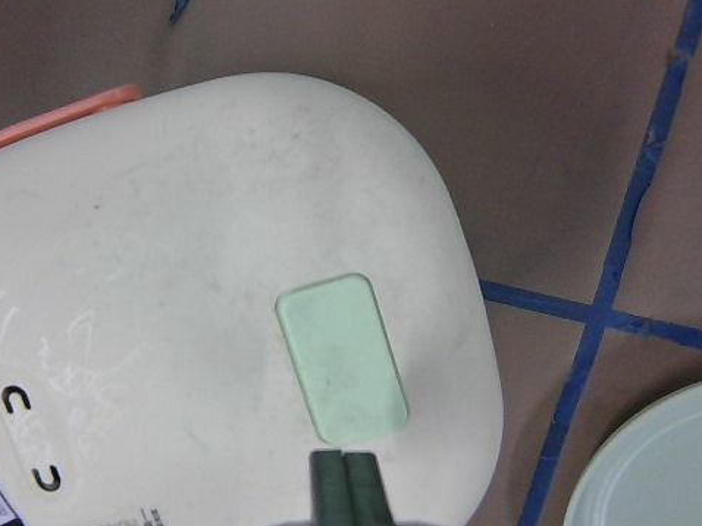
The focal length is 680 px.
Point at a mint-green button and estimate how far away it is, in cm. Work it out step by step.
Location: (329, 319)
Endpoints: (319, 283), (367, 440)
Size in pixels = sqrt((367 - 319)^2 + (440 - 283)^2) = 164 px
Actual size ≈ 4.6 cm
Depth = focal length * actual size / size in pixels = 680 * 4.6 / 164 = 19.1 cm
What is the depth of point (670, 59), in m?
0.33
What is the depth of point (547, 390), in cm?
36.8
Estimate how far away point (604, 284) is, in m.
0.35
